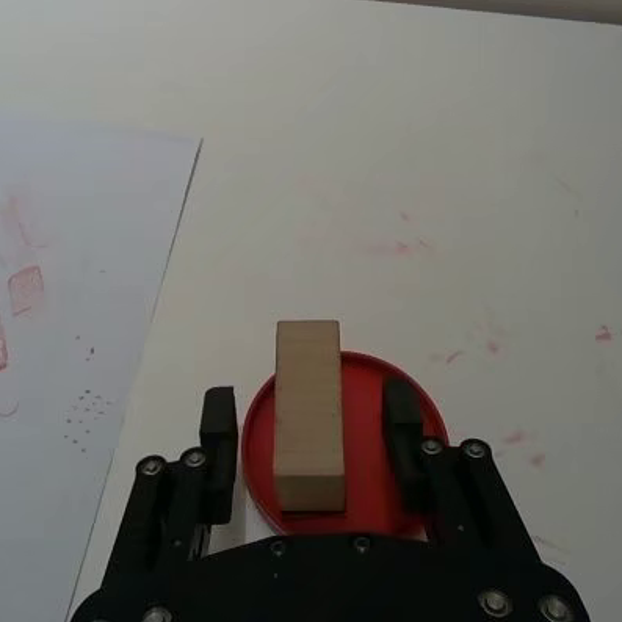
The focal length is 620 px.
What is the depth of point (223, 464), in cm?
15.4
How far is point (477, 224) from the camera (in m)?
0.259
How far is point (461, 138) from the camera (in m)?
0.284
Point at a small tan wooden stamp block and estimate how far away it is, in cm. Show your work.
Position in the image: (309, 412)
Endpoints: (274, 415), (342, 415)
Apparent span = 342 - 274 = 68 px
Actual span ≈ 1.7 cm
Depth = focal length · actual span / apparent span = 620 · 1.7 / 68 = 15.5 cm
